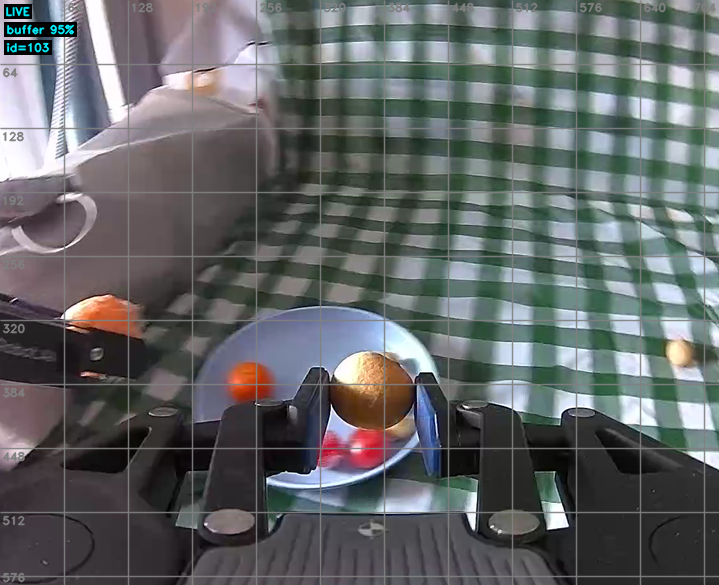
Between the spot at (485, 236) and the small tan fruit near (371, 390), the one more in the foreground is the small tan fruit near (371, 390).
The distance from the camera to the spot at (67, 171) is 43.0 centimetres.
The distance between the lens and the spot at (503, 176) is 67.2 centimetres.
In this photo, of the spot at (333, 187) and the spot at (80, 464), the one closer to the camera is the spot at (80, 464).
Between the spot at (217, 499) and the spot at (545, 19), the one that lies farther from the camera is the spot at (545, 19).
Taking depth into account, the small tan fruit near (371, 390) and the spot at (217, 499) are 7.2 centimetres apart.
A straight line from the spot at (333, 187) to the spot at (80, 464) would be 67.5 centimetres long.
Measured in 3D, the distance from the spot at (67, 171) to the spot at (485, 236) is 49.1 centimetres.
